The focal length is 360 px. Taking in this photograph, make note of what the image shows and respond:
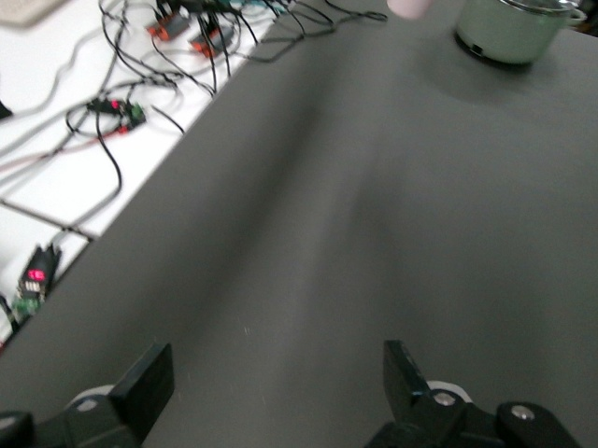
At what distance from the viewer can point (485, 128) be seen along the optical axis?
76.0 cm

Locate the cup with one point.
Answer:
(407,8)

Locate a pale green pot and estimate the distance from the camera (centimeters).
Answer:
(515,27), 83.1 centimeters

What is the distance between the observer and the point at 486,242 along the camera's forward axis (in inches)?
23.18

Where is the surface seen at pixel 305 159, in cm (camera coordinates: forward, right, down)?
(64.3, 0.5, -12.2)

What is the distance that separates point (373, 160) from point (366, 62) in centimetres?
31.9

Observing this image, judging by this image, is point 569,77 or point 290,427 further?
point 569,77

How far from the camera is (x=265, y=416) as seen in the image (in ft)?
1.35

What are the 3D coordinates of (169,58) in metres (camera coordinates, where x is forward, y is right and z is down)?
(0.762, -0.281, -0.360)

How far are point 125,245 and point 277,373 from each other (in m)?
0.28

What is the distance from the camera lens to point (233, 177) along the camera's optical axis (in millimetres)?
599

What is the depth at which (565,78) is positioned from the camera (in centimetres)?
91.6

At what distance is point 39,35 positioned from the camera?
2.483 feet

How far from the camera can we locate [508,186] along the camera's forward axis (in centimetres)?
66.9

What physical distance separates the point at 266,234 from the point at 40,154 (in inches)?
15.62

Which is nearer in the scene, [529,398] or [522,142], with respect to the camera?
[529,398]

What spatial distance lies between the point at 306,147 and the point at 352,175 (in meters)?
0.10

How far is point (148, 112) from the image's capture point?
2.194 ft

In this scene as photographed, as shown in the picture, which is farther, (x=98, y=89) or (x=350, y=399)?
(x=98, y=89)
